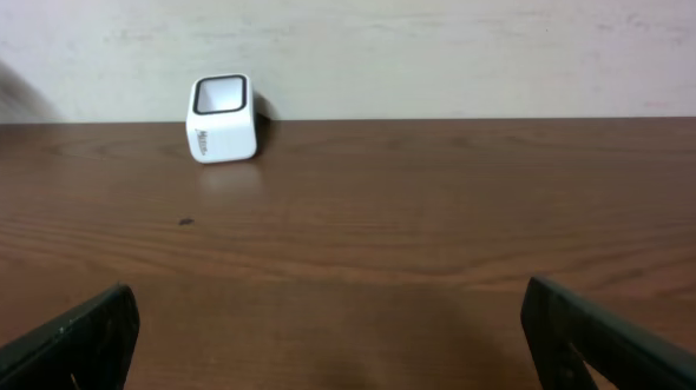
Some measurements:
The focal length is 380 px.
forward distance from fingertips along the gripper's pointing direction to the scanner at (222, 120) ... 40.1 centimeters.
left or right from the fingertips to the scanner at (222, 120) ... Left.
